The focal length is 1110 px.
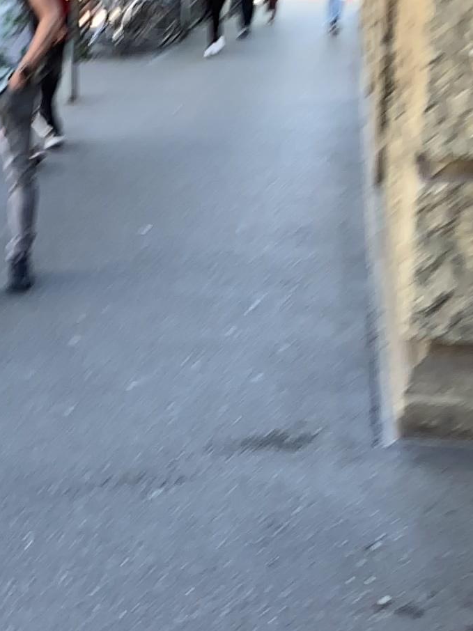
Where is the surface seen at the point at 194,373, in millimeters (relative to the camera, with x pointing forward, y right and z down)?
(3570, -137, 187)

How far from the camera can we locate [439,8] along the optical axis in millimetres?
2827

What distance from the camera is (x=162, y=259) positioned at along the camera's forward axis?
4.82 meters

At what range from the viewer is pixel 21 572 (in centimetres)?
245

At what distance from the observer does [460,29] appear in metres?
2.85

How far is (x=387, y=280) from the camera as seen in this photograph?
3082mm

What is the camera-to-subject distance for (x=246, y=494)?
283cm

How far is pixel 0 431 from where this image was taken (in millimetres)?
3117

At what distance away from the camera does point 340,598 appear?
2.42 metres

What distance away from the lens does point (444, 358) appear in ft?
10.4
